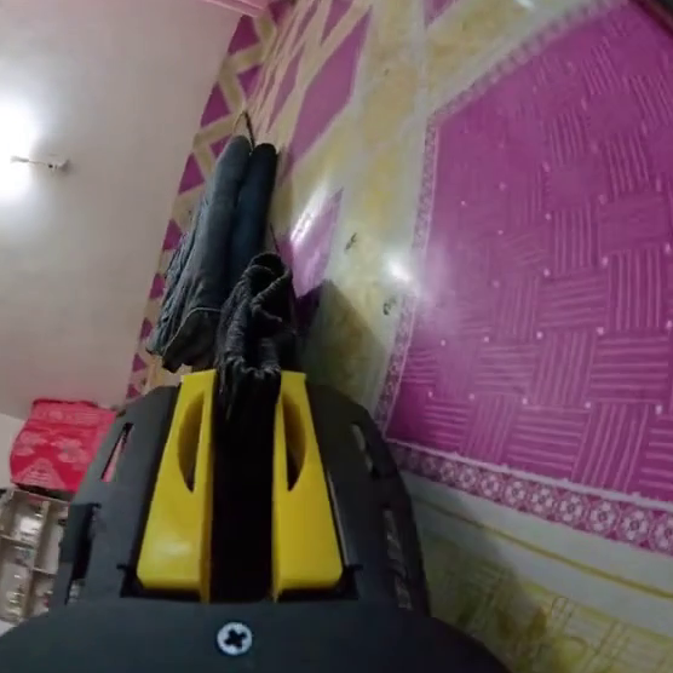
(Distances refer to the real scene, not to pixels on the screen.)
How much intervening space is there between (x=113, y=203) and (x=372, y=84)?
1.959m

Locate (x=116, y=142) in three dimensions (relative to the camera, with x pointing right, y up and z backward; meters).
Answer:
(-1.066, 1.072, -1.389)

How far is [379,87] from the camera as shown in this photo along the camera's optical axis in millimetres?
212

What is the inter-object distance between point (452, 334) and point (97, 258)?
2.302 metres

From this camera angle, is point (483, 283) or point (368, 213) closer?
point (483, 283)

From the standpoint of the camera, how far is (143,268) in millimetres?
1902

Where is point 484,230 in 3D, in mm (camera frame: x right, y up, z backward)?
(53, 37, -115)

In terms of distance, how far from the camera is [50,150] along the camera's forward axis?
1273mm

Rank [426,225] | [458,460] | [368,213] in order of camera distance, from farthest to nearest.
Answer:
[368,213]
[426,225]
[458,460]

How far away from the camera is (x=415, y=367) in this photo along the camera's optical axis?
0.129 meters

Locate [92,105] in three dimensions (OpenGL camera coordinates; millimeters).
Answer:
(-1123, 1237, -1218)

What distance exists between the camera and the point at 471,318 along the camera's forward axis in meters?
0.112

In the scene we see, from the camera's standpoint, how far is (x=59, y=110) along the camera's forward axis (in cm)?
116.3

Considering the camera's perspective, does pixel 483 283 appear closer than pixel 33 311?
Yes

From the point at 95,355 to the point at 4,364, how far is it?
0.988 metres

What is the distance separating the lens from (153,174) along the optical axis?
5.133 feet

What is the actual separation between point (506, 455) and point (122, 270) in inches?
91.07

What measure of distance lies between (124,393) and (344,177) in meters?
3.051

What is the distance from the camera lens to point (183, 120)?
142.7cm

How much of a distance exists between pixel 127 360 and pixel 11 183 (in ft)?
5.239

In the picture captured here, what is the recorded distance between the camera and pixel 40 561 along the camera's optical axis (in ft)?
5.673

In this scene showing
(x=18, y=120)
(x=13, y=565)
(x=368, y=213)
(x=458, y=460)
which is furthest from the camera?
(x=13, y=565)

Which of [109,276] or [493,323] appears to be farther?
[109,276]
